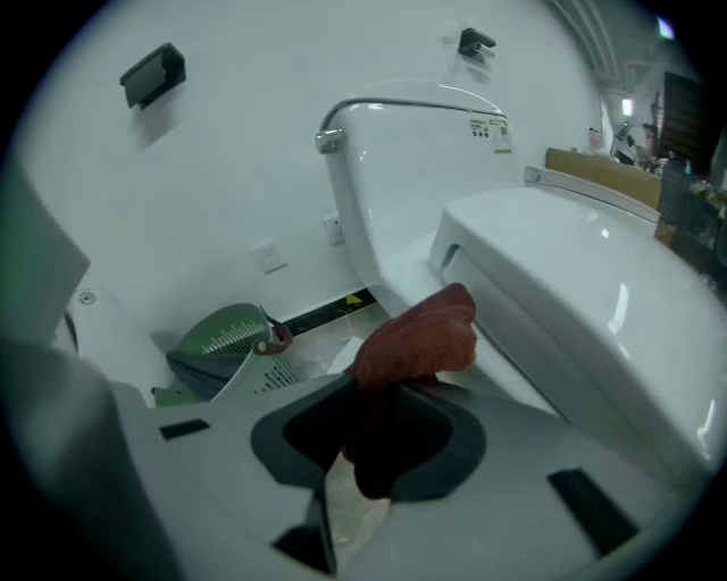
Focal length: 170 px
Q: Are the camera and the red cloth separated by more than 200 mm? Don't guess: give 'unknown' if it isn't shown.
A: No.
